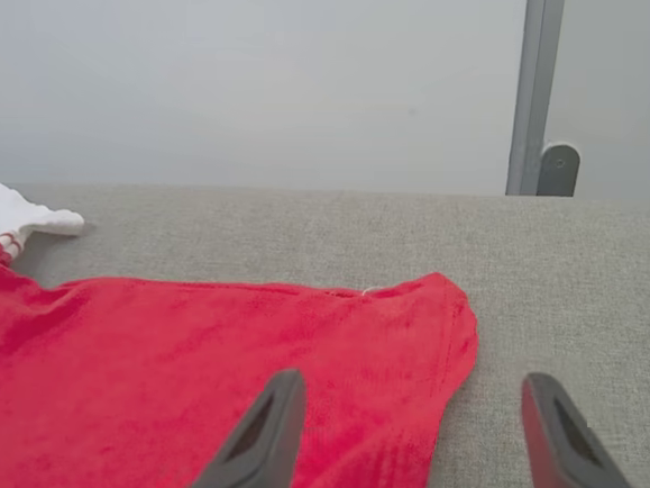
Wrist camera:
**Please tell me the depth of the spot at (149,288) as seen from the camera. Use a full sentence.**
Relative to the camera, the spot at (149,288) sits at a depth of 31.2 cm.

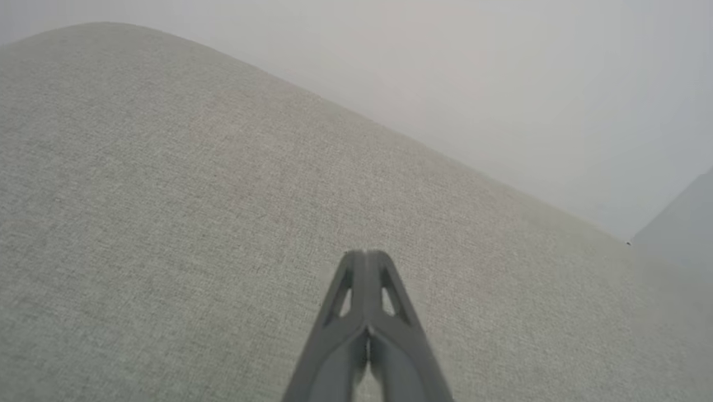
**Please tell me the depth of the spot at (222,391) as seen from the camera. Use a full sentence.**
Relative to the camera, the spot at (222,391) sits at a depth of 17.8 cm.

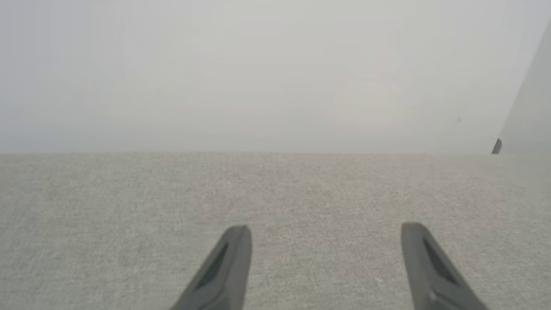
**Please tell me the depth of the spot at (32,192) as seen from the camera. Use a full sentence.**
Relative to the camera, the spot at (32,192) sits at a depth of 27.8 cm.

